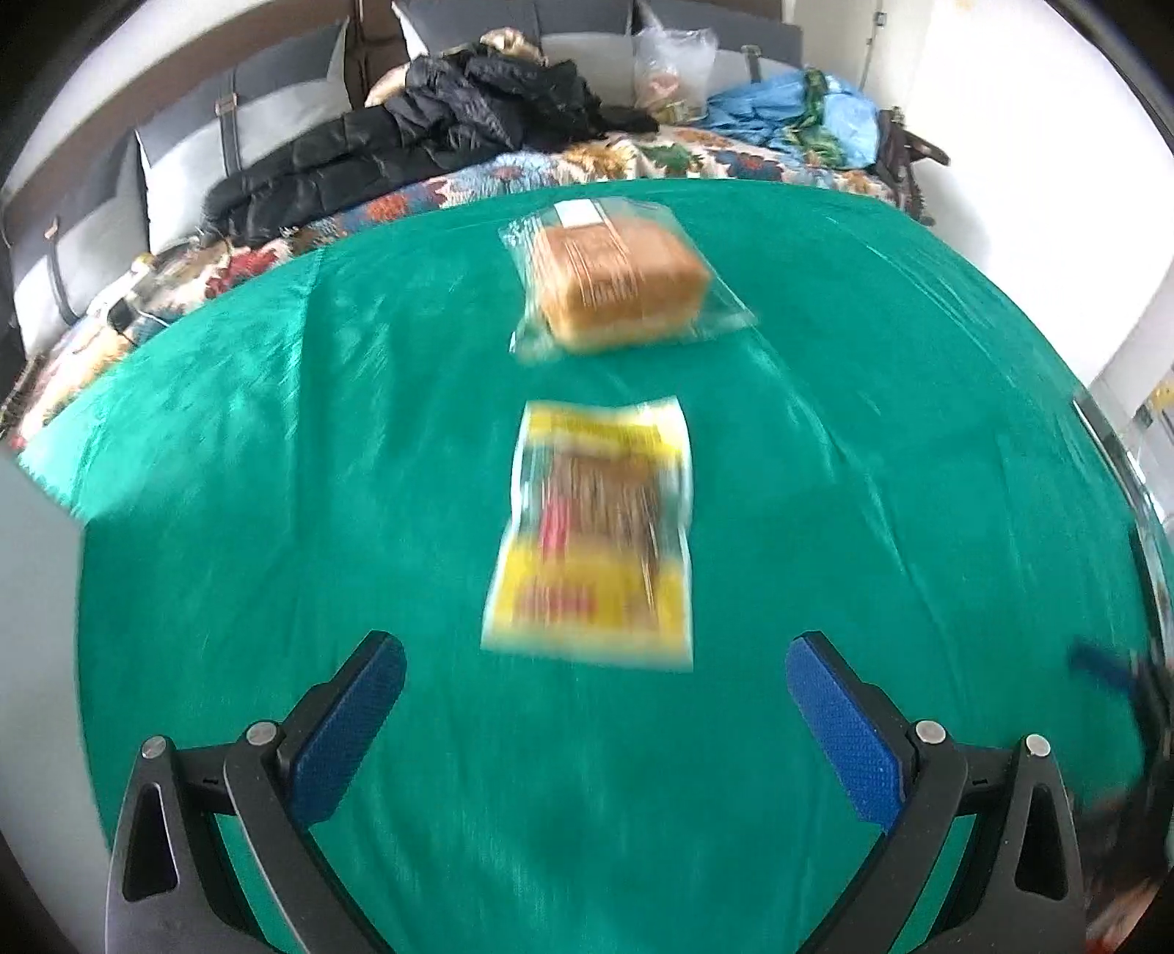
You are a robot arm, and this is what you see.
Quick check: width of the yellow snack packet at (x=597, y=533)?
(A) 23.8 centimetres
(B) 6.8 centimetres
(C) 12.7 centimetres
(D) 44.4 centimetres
(B) 6.8 centimetres

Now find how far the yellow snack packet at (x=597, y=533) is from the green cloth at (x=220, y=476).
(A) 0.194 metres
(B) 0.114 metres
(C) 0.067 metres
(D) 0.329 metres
(A) 0.194 metres

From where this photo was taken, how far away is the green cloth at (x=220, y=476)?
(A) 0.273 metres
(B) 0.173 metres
(B) 0.173 metres

